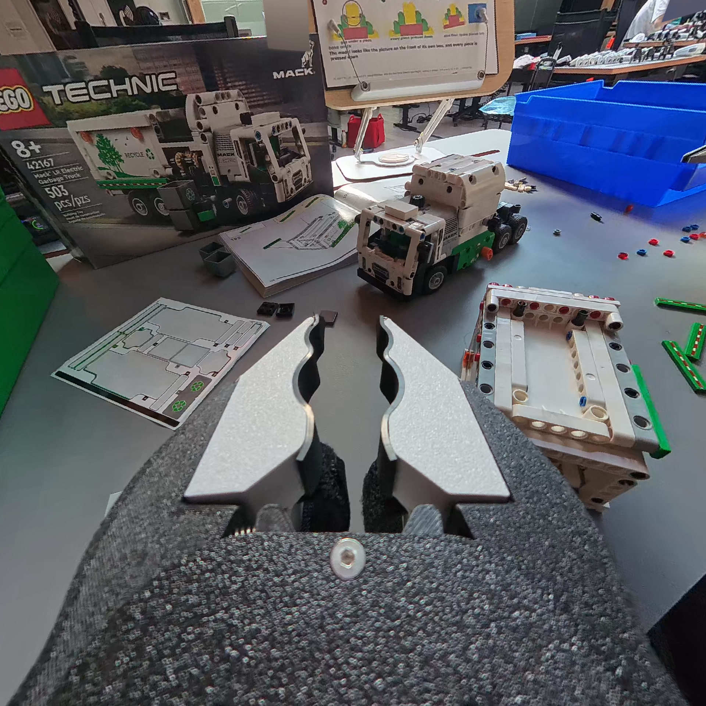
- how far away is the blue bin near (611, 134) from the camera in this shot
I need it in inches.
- 15.9 in
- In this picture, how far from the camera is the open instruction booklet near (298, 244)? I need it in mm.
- 379 mm
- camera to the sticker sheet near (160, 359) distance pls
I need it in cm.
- 25.7 cm
